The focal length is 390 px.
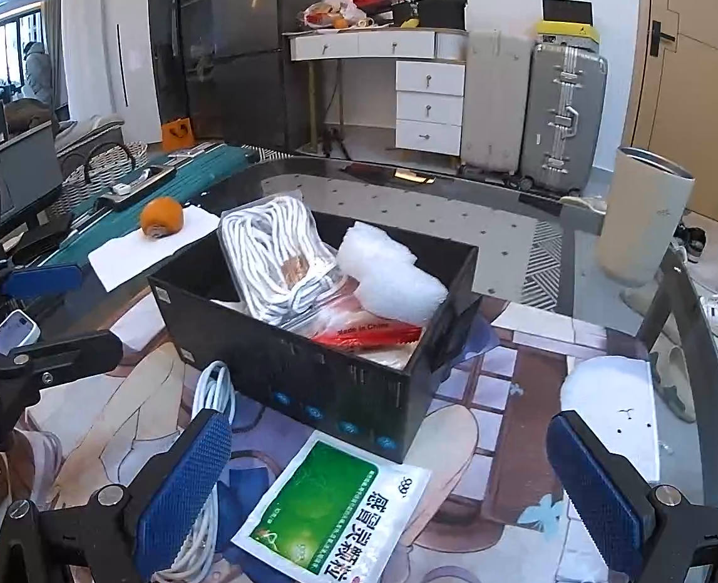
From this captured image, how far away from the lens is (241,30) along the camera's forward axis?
71.65 inches

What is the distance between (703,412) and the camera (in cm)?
19.2

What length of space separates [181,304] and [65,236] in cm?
44.5

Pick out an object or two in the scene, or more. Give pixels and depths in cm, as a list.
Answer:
- black box (309, 369): 18.0 cm

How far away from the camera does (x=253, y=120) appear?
217.1cm

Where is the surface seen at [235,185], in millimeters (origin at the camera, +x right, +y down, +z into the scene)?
(-195, -167, 569)

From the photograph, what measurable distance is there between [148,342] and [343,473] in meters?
0.19

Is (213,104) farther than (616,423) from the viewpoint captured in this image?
Yes

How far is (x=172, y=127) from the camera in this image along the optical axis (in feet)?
7.79

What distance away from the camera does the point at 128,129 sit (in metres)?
2.79

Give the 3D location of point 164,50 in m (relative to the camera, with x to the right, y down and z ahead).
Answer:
(-1.493, -1.815, 2.200)

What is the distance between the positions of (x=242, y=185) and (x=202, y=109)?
2.37 metres

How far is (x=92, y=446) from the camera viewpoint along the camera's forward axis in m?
0.20

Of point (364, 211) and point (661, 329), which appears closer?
point (661, 329)

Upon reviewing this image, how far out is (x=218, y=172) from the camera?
0.72 meters

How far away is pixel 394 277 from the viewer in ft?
0.60

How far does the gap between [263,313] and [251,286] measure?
0.79 inches

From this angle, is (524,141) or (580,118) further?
(524,141)
